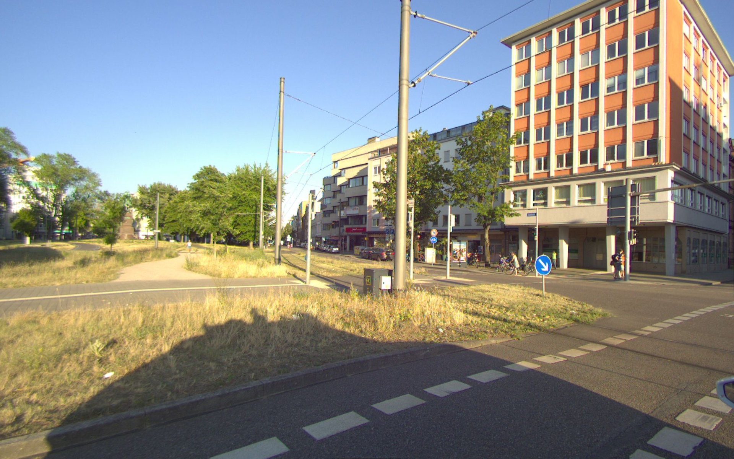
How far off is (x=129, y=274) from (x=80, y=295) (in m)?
4.72

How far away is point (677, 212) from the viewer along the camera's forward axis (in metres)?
31.6

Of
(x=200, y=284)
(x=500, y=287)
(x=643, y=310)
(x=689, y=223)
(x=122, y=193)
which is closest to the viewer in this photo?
(x=643, y=310)

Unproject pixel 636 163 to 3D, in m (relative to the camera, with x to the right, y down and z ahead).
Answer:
(20.92, -5.20, 29.53)

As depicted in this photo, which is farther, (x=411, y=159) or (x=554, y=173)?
(x=411, y=159)

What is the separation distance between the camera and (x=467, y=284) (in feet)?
40.4

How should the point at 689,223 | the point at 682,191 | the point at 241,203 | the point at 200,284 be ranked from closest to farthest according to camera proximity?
the point at 200,284, the point at 682,191, the point at 689,223, the point at 241,203

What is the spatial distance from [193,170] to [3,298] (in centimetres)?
7613

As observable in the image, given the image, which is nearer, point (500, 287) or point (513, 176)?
point (500, 287)

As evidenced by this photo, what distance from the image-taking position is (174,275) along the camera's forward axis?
12.7 m

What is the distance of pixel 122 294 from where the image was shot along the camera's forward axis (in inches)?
322

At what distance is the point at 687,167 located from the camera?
36.7 meters

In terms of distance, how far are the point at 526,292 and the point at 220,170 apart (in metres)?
79.1

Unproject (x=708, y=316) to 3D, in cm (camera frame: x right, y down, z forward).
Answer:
(702, 168, 780)

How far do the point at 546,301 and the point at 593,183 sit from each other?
1099 inches

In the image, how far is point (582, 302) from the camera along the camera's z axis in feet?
29.7

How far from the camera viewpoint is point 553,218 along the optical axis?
114 ft

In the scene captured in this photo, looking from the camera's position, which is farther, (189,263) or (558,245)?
(558,245)

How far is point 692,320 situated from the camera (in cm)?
731

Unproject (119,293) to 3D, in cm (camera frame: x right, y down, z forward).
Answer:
(-565, 133, 847)

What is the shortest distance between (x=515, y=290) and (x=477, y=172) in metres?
24.8

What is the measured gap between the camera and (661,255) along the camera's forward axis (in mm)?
30384

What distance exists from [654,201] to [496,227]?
19064mm
